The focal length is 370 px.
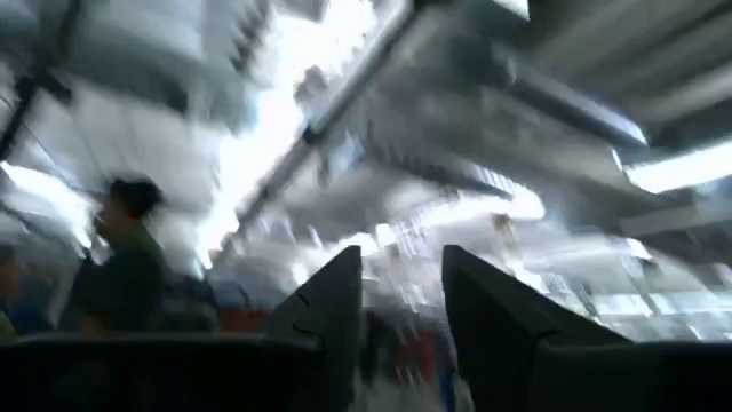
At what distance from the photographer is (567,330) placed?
0.062 metres

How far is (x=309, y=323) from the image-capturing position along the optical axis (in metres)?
0.063

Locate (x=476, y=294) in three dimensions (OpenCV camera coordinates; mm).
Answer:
(24, 19, 81)

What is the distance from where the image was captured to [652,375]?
0.039 m

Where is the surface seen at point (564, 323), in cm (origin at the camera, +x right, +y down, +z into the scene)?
(3.5, 2.0, 6.4)

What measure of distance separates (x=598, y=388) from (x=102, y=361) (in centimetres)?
5.6

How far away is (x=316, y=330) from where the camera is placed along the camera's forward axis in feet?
0.202

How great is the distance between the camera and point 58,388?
0.111ft

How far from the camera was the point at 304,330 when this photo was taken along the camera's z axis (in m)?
0.060

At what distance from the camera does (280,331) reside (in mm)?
59

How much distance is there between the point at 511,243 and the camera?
3.442 metres

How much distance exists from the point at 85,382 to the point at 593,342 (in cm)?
6.7

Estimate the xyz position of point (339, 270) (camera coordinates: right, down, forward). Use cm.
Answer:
(-0.6, 1.5, 8.8)

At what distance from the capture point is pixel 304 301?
0.071m
